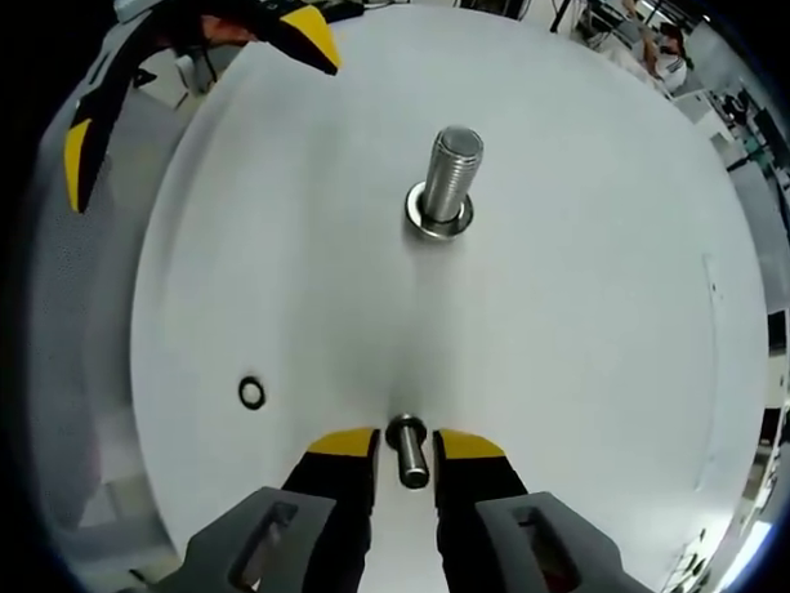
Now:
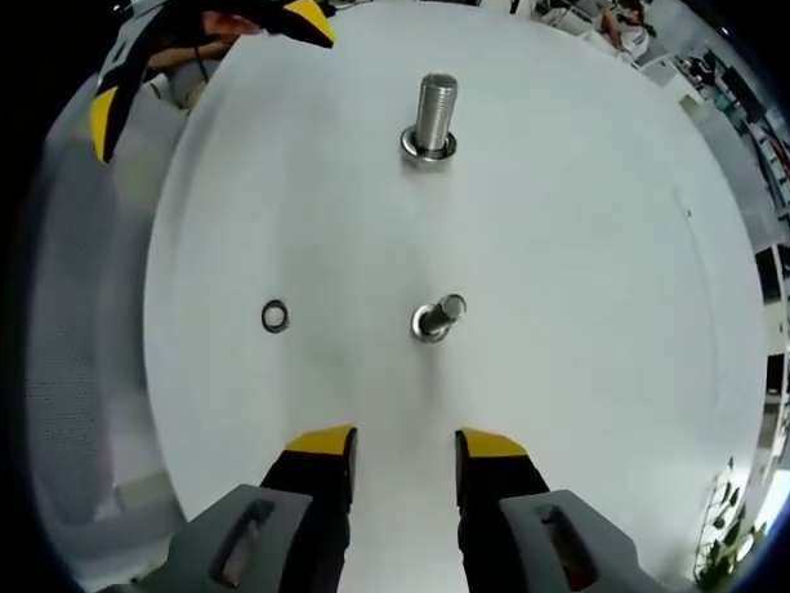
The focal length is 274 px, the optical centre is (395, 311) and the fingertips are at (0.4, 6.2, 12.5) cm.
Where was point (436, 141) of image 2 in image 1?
[447, 213]
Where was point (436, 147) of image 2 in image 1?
[446, 219]
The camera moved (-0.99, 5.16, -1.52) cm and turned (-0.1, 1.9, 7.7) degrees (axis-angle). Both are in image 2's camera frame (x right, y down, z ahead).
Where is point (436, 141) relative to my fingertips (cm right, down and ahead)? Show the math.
Match in image 1: (447, 213)
Lens distortion: too large to triangulate
Depth ≈ 13.9 cm
Right of the camera ≈ 2.4 cm
Down from the camera ≈ -10.2 cm
From the fingertips = (right, down, depth) − fingertips = (2.4, -10.2, 13.9) − (0.4, 6.2, 12.5) = (2.0, -16.4, 1.4) cm
If I closed now, would that point be between the fingertips? no
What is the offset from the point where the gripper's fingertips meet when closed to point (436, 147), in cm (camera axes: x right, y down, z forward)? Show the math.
Match in image 1: (446, 219)
Lens distortion: too large to triangulate
Depth ≈ 14.4 cm
Right of the camera ≈ 2.5 cm
Down from the camera ≈ -10.0 cm
From the fingertips = (right, down, depth) − fingertips = (2.5, -10.0, 14.4) − (0.4, 6.2, 12.5) = (2.1, -16.2, 1.9) cm
If I closed now, would that point be between the fingertips? no
